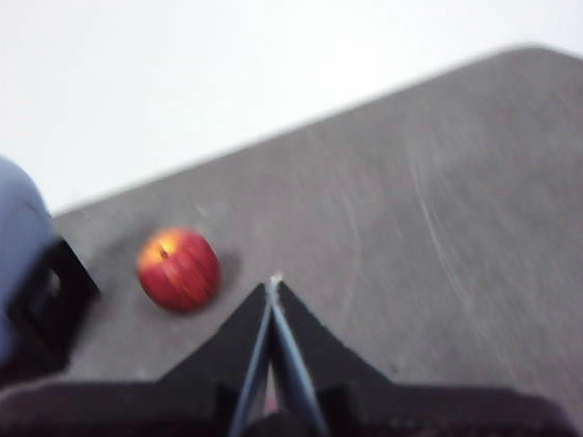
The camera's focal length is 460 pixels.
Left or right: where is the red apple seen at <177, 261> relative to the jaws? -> Left.
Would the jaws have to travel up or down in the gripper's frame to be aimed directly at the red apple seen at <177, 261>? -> Down.
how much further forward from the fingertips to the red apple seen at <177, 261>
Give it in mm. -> Around 255 mm.
